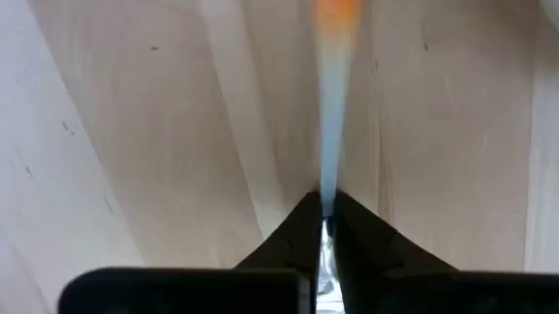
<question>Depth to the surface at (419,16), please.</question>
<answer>7.9 cm</answer>
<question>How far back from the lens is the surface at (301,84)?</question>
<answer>8.5 cm</answer>
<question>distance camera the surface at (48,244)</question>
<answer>10.9 cm</answer>
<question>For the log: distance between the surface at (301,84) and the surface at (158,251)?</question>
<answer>7.4 cm</answer>
